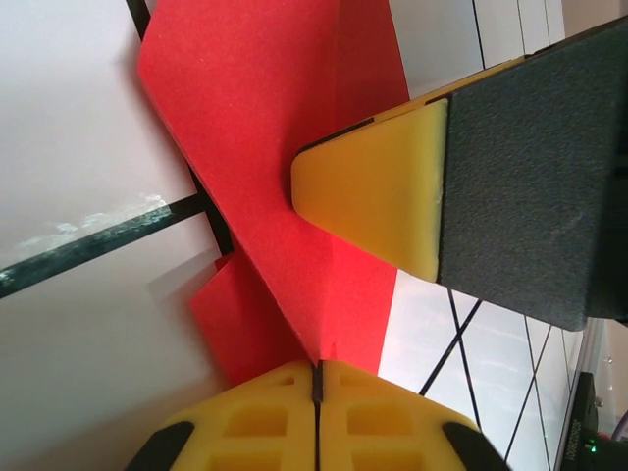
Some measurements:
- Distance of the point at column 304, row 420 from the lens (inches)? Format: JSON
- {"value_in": 2.6}
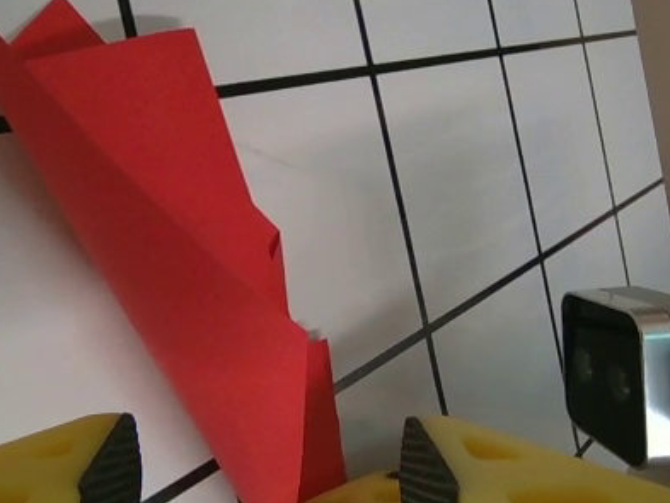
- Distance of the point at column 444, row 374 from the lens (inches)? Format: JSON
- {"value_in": 10.7}
